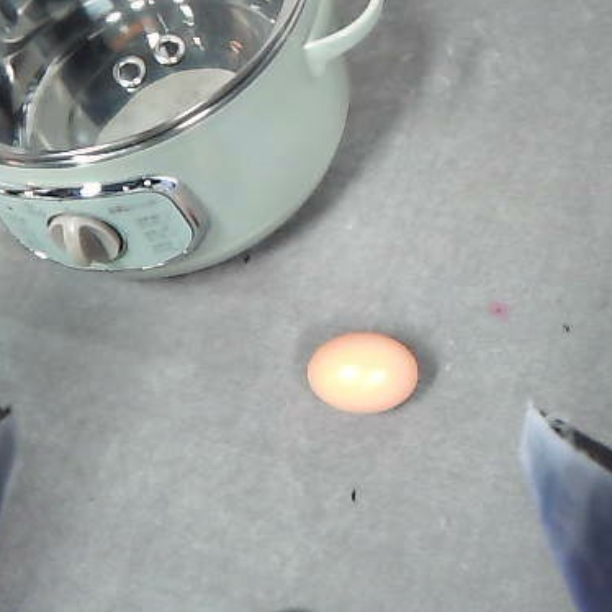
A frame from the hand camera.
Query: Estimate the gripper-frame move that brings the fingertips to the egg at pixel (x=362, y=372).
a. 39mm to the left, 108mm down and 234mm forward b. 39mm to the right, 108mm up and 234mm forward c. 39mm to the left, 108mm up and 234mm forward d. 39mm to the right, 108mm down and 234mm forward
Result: d.
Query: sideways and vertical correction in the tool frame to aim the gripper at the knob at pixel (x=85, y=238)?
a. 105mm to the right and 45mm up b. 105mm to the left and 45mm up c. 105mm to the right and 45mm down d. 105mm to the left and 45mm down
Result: d.
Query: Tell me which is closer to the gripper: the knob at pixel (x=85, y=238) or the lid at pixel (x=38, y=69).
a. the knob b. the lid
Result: a.
